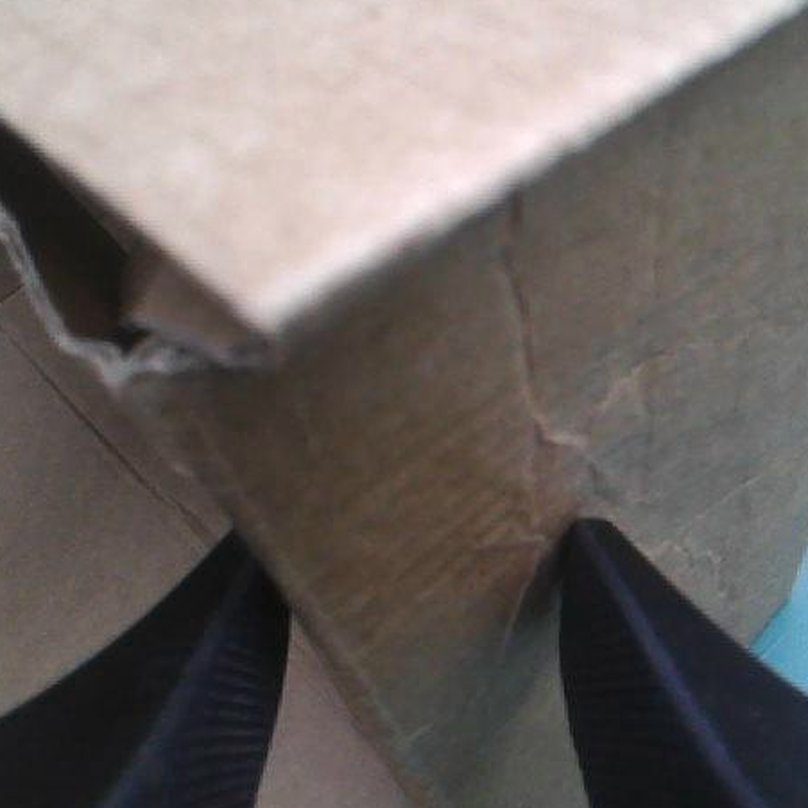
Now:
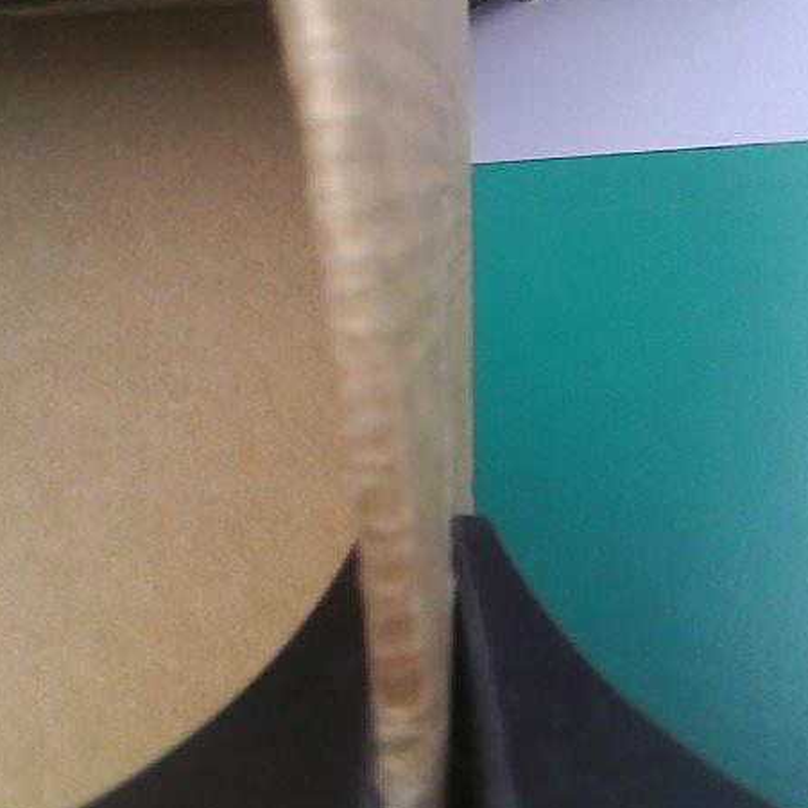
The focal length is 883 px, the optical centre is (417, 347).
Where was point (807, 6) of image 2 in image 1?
out of view
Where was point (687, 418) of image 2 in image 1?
out of view
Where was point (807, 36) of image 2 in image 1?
out of view
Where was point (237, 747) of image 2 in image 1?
on the gripper
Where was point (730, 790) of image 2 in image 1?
on the gripper
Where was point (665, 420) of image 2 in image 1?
out of view
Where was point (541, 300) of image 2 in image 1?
out of view
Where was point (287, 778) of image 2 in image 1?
on the gripper
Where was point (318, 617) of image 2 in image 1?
on the gripper
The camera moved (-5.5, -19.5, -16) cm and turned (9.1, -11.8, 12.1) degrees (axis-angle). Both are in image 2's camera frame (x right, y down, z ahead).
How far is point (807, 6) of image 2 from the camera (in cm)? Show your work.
Same point in image 1: out of view, so can't triangulate
Estimated depth: about 183.3 cm
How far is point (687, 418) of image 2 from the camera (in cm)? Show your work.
Same point in image 1: out of view, so can't triangulate
Estimated depth: about 55.1 cm
